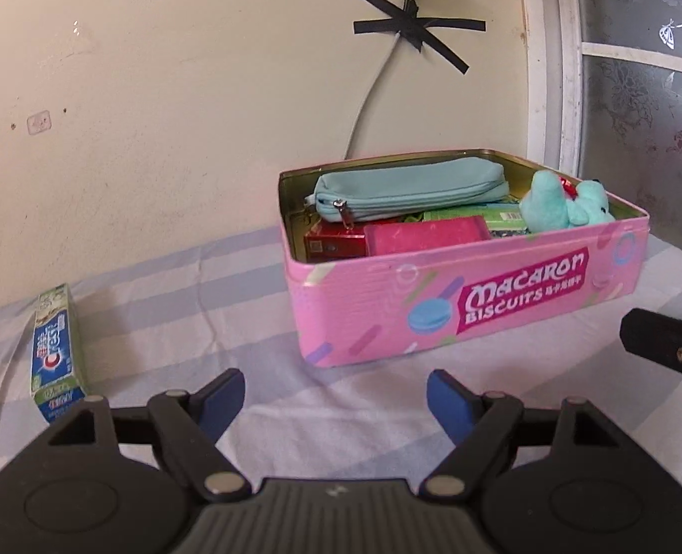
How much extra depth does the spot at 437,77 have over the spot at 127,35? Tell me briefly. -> Estimated 0.166 m.
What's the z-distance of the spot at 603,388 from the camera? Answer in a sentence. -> The spot at 603,388 sits about 0.179 m away.
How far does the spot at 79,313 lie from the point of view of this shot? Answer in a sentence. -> It's roughly 0.318 m from the lens.
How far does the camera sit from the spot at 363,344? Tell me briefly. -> Estimated at 0.220 m.
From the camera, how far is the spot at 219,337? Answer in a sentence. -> The depth is 0.263 m.
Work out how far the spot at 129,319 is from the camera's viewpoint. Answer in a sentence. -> I'd estimate 0.299 m.
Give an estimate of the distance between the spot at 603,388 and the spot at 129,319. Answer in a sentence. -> I get 0.371 m.
